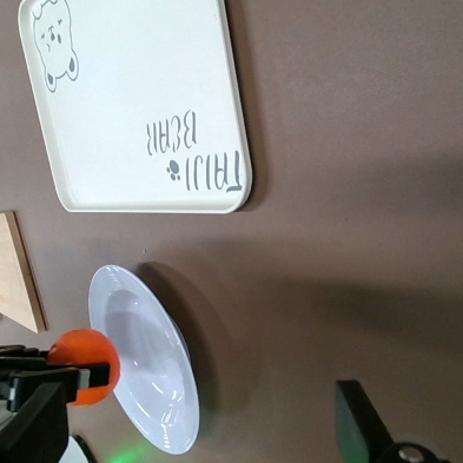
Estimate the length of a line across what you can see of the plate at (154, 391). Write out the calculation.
Physical span ≈ 21.0 cm
Edges: (115, 266), (178, 454)
Span in the image = √((178 - 115)² + (454 - 266)²) = 198 px
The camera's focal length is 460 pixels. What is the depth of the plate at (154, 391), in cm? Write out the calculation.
Depth = focal length · physical span / span in the image = 460 · 21.0 / 198 = 48.8 cm
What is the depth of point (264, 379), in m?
0.397
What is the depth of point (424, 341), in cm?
27.0
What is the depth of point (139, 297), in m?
0.501
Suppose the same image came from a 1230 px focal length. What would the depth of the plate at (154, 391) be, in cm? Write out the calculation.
Depth = focal length · physical span / span in the image = 1230 · 21.0 / 198 = 130.5 cm
